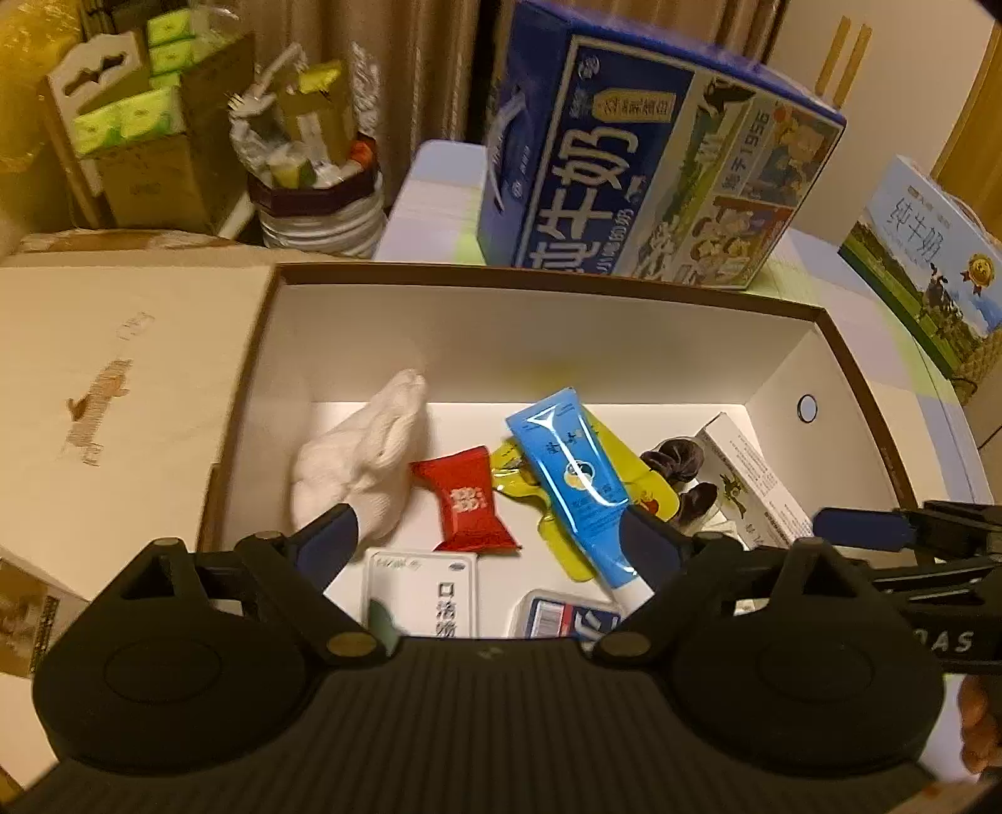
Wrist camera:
How much is the width of the blue tube located at (555, 436)?
1: 3.2 inches 2: 1.7 inches 3: 0.9 inches 4: 6.2 inches
Answer: 2
Tell me the distance from the viewpoint to the yellow snack packet located at (513, 479).
1: 7.4 inches 2: 10.9 inches
Answer: 2
Of the two, the white cloth located at (356, 464) and the red candy packet located at (461, 479), which is closest to the camera?
1: the red candy packet 2: the white cloth
Answer: 2
